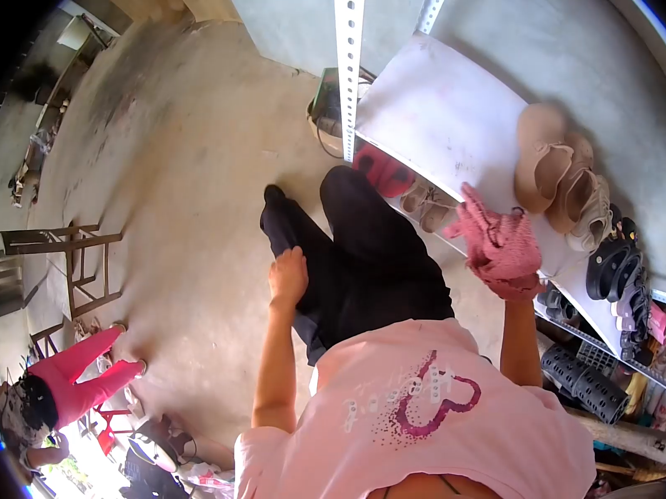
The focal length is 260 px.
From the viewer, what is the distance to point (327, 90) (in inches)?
32.95

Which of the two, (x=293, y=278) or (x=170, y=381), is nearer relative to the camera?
(x=293, y=278)

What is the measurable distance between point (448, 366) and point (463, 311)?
104.3 centimetres

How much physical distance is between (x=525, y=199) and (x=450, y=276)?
0.801 m

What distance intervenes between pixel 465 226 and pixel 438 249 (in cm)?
75.1

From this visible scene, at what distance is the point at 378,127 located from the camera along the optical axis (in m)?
0.406

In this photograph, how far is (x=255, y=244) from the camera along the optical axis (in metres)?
1.164

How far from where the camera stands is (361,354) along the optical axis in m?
0.342

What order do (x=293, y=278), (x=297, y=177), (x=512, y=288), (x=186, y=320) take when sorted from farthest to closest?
(x=186, y=320)
(x=297, y=177)
(x=293, y=278)
(x=512, y=288)

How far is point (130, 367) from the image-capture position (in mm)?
1251

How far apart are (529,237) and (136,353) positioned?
79.33 inches

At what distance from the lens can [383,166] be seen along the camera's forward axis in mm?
818

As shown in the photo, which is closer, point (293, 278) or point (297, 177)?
point (293, 278)

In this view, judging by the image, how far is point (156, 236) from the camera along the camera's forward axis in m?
1.174

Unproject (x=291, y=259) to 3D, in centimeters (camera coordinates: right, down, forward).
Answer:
(-8.5, 2.0, 52.3)

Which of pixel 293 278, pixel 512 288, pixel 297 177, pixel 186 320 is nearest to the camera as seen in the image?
pixel 512 288

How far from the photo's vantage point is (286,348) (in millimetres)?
420

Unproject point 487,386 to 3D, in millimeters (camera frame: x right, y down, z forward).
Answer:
(156, 139, 199)

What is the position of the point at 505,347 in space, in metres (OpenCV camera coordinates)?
(0.287, 0.161, 0.334)

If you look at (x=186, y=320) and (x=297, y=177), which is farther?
(x=186, y=320)

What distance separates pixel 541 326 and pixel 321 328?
1.252 meters

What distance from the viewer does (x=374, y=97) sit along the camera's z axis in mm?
397

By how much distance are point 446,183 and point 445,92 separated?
188 mm
